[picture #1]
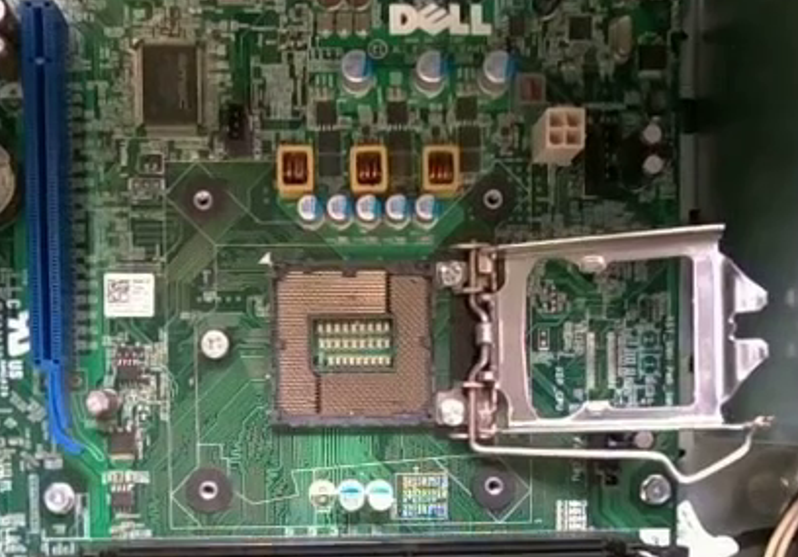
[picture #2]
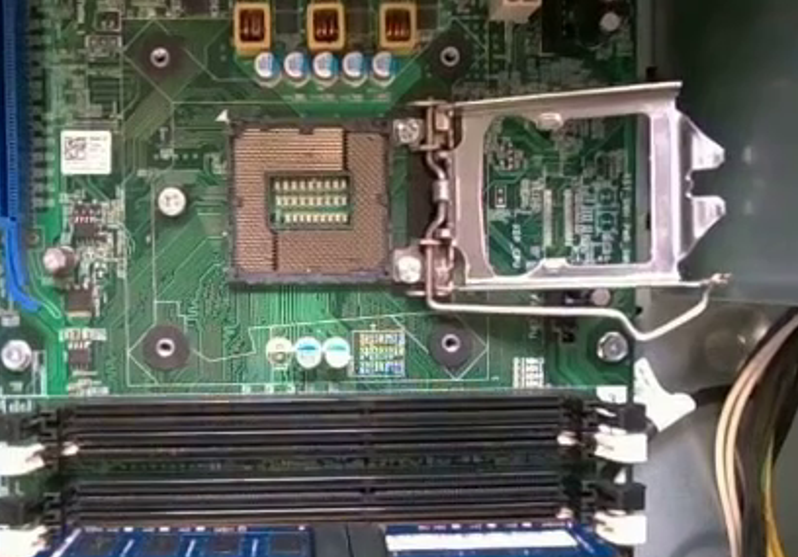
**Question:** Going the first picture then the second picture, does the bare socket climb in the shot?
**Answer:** Yes

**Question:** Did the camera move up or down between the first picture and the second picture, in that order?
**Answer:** Down

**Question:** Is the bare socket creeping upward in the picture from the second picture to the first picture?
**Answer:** No

